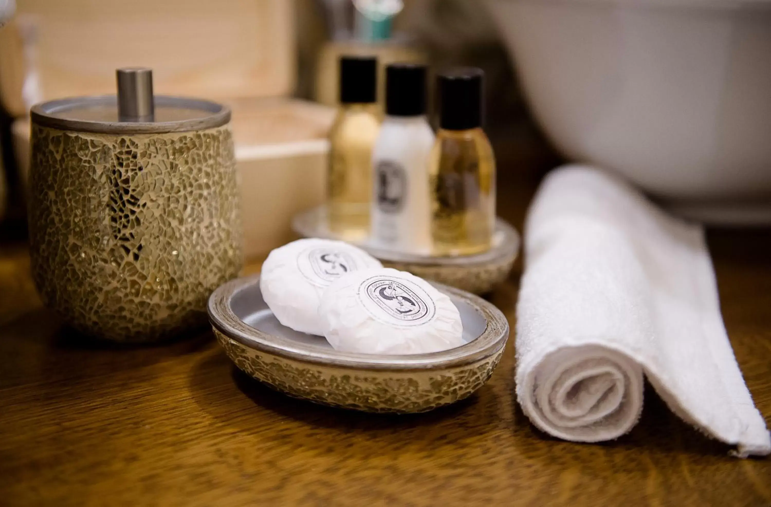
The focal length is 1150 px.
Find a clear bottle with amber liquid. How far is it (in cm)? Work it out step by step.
Location: (353, 150)
Edges: (345, 240), (361, 58)
Span in the image = √((361 - 345)² + (240 - 58)²) = 183 px
Actual span ≈ 11.0 cm
Distance = focal length × actual span / span in the image = 1150 × 11.0 / 183 = 69.1 cm
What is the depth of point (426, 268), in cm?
62.2
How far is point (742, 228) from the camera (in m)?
0.832
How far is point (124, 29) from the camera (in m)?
0.801
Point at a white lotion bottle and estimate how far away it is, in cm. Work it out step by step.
Location: (402, 166)
Edges: (399, 250), (405, 64)
Span in the image = √((405 - 399)² + (250 - 64)²) = 186 px
Actual span ≈ 10.4 cm
Distance = focal length × actual span / span in the image = 1150 × 10.4 / 186 = 64.3 cm
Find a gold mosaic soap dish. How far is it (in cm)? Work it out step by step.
Location: (356, 370)
Edges: (220, 342), (490, 370)
Span in the image = √((490 - 220)² + (370 - 342)²) = 271 px
Actual span ≈ 11.8 cm
Distance = focal length × actual span / span in the image = 1150 × 11.8 / 271 = 50.1 cm
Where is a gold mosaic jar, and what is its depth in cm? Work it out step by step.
Location: (133, 210)
Edges: (131, 69), (133, 340)
Span in the image = √((133 - 131)² + (340 - 69)²) = 271 px
Actual span ≈ 13.0 cm
Distance = focal length × actual span / span in the image = 1150 × 13.0 / 271 = 55.2 cm
